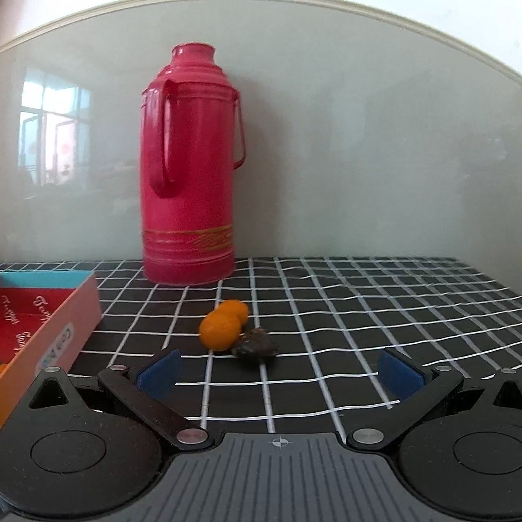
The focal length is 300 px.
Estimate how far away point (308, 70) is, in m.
0.460
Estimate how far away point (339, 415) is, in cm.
19.6
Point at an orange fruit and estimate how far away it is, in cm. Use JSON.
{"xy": [219, 330], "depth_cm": 25.3}
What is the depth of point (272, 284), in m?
0.421
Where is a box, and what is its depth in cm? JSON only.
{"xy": [31, 321], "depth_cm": 26.4}
